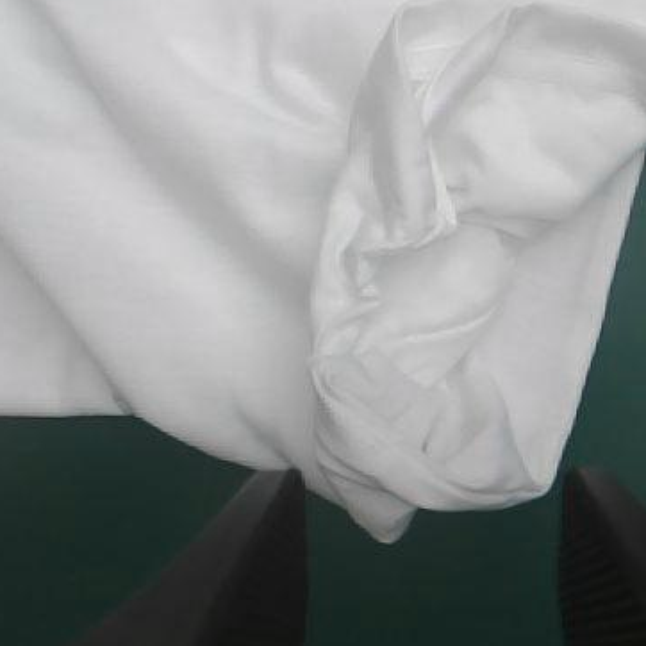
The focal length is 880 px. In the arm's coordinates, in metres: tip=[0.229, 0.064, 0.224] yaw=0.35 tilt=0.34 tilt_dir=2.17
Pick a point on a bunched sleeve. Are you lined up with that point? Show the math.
Bunched sleeve: at (436, 361)
Where the gripper would land: (459, 400)
Offset right in the image ≈ -0.007 m
Offset up in the image ≈ 0.011 m
Image right, in the arm's axes = (cos(yaw), sin(yaw)) = (cos(0.35), sin(0.35)) = (0.939, 0.343)
Image up, in the arm's axes = (-sin(yaw), cos(yaw)) = (-0.343, 0.939)
Move = offset right · image right + offset up · image up = -0.007 · (0.939, 0.343) + 0.011 · (-0.343, 0.939) = (-0.010, 0.008) m
Goal = tip + move = (0.229, 0.064) + (-0.010, 0.008) = (0.219, 0.072) m
Distance to move = √((-0.010)² + 0.008²) = 0.013 m
Lined up (within 0.02 m)? 0.013 < 0.02, so yes
